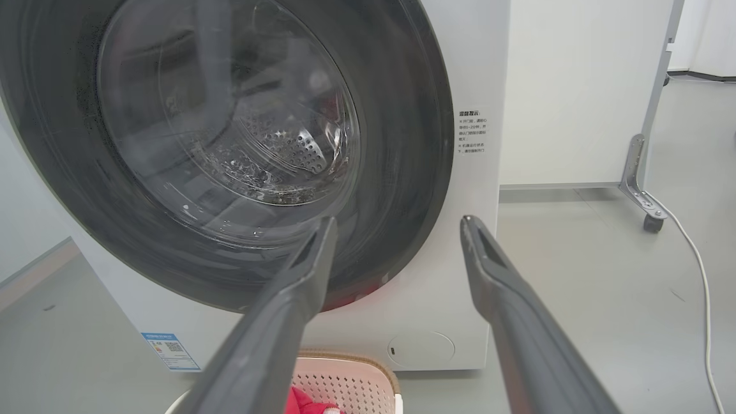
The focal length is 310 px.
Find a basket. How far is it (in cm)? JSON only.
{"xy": [345, 379], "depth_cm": 46.5}
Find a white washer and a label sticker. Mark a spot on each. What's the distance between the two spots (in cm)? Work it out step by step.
White washer: pixel (103, 44), depth ≈ 30.8 cm
Label sticker: pixel (472, 122), depth ≈ 34.3 cm
Difference in the image plane ≈ 38.9 cm
Depth difference = 34.3 - 30.8 = 3.5 cm
Total distance = √(difference in the image plane² + depth difference²) = √(38.9² + 3.5²) = 39.1 cm
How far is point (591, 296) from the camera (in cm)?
71.3
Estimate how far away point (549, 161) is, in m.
0.980
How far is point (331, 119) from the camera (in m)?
0.361
